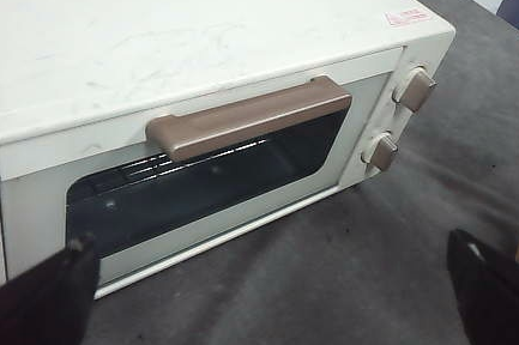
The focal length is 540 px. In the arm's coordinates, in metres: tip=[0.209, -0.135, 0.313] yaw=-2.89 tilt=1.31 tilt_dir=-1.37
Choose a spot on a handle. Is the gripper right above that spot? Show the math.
Handle: pixel (189, 135)
Spot straight below the gripper: below the image
Error right in the image ~ -0.029 m
Error up in the image ~ 0.145 m
Image right, in the arm's axes = (cos(yaw), sin(yaw)) = (cos(-2.89), sin(-2.89)) = (-0.969, -0.249)
Image up, in the arm's axes = (-sin(yaw), cos(yaw)) = (0.249, -0.969)
Move = error right * image right + error up * image up = -0.029 * (-0.969, -0.249) + 0.145 * (0.249, -0.969) = (0.064, -0.133) m
Target = tip + move = (0.209, -0.135) + (0.064, -0.133) = (0.273, -0.268) m
Distance to move = sqrt(0.064**2 + (-0.133)**2) = 0.148 m
Lined up (within 0.02 m)? 0.148 >= 0.02, so no
